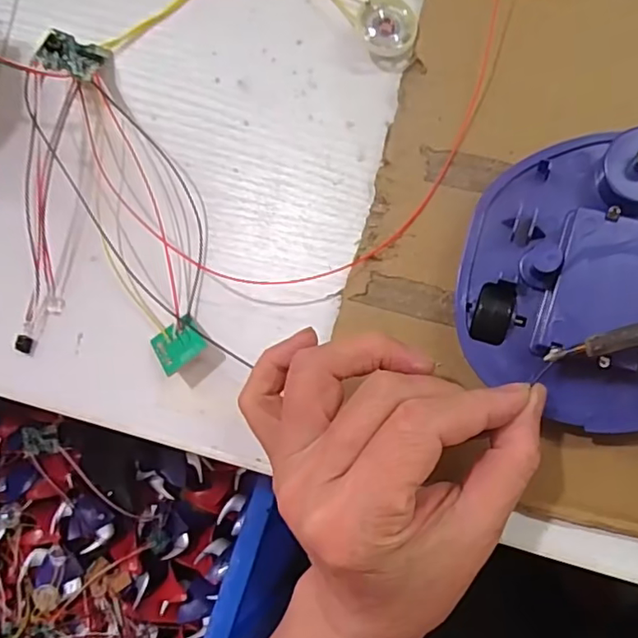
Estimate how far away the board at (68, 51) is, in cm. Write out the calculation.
Edge pixels: (40, 43), (104, 68)
Real span ≈ 3.0 cm
Span in pixels = √((104 − 40)² + (68 − 43)²) = 69 px
Focal length ≈ 560 px
Distance from the camera = focal length × real span ÷ span in pixels = 560 × 3.0 ÷ 69 = 24.3 cm
